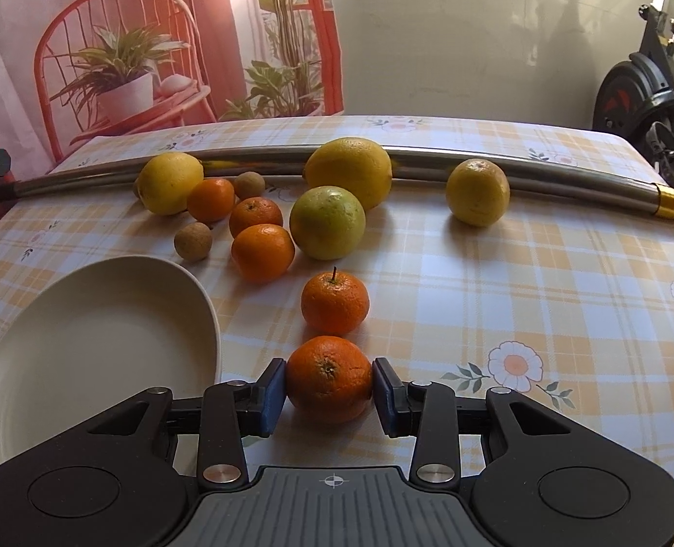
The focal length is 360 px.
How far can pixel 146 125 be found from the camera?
2.379 ft

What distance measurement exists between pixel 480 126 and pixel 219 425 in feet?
1.393

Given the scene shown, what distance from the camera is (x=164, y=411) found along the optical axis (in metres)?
0.076

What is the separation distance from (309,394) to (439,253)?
0.145 metres

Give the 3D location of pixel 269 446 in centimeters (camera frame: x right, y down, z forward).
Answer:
(-3.1, 8.0, 15.4)

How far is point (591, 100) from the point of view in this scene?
104.0 centimetres

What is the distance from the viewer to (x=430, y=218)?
0.259 m

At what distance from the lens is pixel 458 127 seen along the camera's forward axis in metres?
0.381

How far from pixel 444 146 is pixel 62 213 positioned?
0.448m

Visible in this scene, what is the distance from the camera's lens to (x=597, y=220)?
0.790 feet

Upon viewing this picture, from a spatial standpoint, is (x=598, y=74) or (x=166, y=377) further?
(x=598, y=74)

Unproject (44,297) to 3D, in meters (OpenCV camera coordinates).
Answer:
(-0.217, 0.016, 0.206)

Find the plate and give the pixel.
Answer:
[16,370]

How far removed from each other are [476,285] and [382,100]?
49.37 inches

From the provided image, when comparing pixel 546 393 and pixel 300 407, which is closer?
pixel 300 407

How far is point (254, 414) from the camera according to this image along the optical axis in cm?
9.0

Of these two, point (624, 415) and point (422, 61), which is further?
point (422, 61)

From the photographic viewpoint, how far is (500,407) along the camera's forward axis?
0.255 feet
